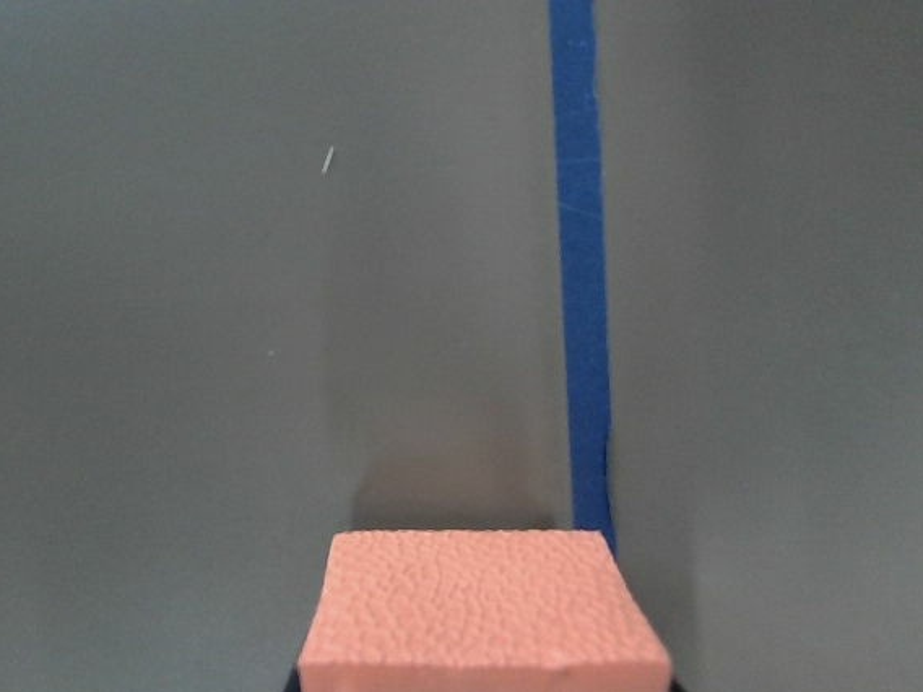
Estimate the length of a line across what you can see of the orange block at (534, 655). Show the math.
True size ≈ 6.1 cm
Edges: (301, 655), (667, 655)
Size in pixels = 667 − 301 = 366 px
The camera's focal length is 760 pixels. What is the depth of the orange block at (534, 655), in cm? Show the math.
Distance = focal length × true size ÷ size in pixels = 760 × 6.1 ÷ 366 = 12.7 cm
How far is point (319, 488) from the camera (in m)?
0.182
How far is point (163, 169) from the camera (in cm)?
17.2
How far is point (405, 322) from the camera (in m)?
0.176
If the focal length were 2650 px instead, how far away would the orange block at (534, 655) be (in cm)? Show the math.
Distance = focal length × true size ÷ size in pixels = 2650 × 6.1 ÷ 366 = 44.2 cm
